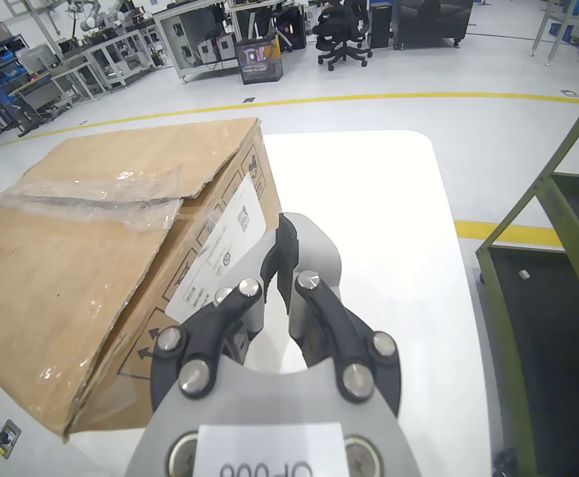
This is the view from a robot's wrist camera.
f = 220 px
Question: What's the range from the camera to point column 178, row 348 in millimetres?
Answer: 66

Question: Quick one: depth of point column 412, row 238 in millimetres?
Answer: 275

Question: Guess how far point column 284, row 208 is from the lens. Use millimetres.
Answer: 353

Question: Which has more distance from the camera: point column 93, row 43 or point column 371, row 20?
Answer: point column 93, row 43

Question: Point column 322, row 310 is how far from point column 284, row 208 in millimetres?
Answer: 285

